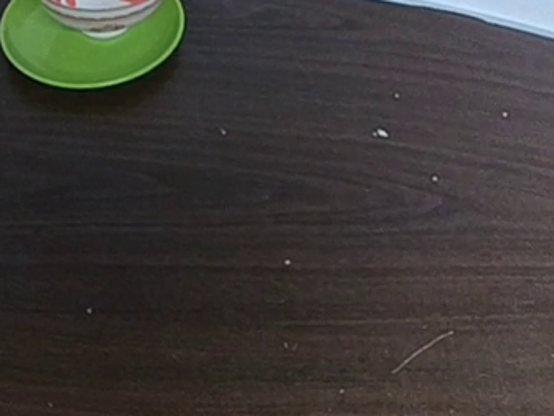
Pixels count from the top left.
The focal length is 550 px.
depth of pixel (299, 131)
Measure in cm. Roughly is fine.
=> Around 42 centimetres
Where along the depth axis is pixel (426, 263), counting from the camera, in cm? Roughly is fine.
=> Around 38 centimetres
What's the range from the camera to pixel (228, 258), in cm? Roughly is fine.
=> Around 36 centimetres
